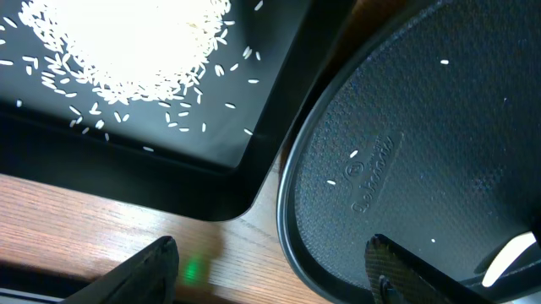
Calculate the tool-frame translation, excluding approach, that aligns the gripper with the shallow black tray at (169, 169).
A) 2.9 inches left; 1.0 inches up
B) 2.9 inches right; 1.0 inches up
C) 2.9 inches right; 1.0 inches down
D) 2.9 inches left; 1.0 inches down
D) 2.9 inches left; 1.0 inches down
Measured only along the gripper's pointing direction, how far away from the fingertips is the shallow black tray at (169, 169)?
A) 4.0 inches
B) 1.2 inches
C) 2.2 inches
A) 4.0 inches
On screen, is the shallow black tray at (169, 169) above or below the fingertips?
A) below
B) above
B) above
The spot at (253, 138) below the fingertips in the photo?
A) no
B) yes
A) no
